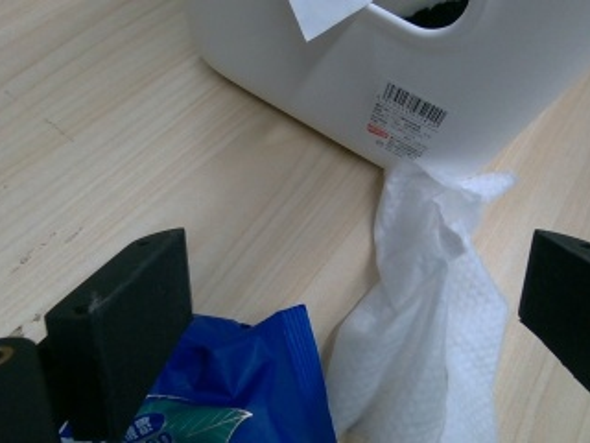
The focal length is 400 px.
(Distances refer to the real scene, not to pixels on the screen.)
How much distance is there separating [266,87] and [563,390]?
0.629ft

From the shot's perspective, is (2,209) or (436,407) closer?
(436,407)

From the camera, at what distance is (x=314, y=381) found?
0.424 ft

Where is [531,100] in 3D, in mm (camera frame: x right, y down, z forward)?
(82, -42, 133)

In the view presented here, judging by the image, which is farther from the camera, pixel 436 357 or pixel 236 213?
pixel 236 213

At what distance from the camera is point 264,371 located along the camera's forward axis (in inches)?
4.30

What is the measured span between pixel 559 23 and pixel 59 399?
0.475 ft

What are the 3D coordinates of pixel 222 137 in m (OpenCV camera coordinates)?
(-0.036, -0.042, 0.203)

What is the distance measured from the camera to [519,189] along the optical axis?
0.21 m

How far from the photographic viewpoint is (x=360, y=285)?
0.18 metres

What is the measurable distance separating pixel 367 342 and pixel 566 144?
0.17 m

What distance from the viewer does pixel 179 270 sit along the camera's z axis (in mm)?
93

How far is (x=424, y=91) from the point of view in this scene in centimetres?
14.6

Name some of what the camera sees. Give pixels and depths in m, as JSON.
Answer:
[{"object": "barcode label", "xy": [410, 117], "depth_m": 0.160}, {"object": "crumpled white tissue", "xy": [432, 296], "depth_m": 0.160}, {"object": "glossy blue packet", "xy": [214, 388], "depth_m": 0.105}]

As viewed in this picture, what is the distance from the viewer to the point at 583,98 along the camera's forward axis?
9.48 inches

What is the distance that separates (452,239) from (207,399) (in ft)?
0.39

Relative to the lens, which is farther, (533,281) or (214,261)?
(214,261)

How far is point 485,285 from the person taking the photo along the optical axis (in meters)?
0.17
